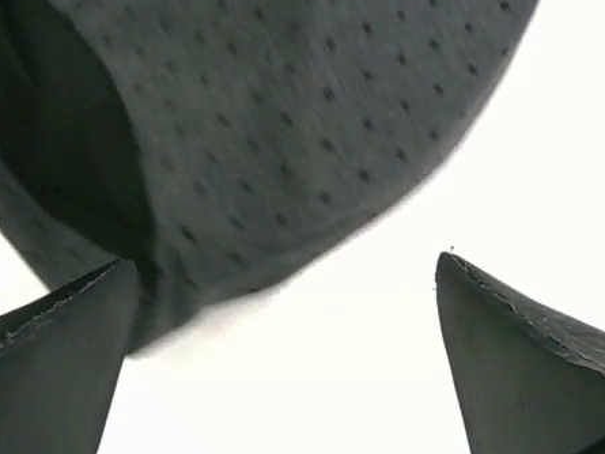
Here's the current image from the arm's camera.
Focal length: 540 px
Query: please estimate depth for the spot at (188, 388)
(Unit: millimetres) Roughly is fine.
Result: 304 mm
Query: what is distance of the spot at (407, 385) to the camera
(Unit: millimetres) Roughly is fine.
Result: 331 mm
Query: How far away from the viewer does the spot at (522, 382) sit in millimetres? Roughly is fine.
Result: 92 mm
